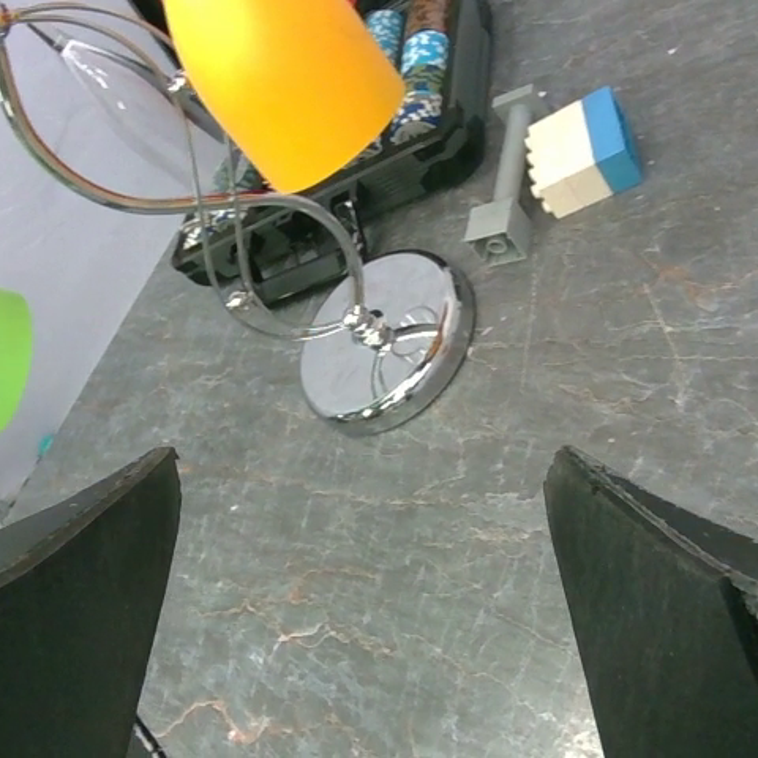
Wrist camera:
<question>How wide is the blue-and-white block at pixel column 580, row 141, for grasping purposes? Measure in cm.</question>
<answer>6.6 cm</answer>
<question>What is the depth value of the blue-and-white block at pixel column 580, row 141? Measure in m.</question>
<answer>0.432 m</answer>
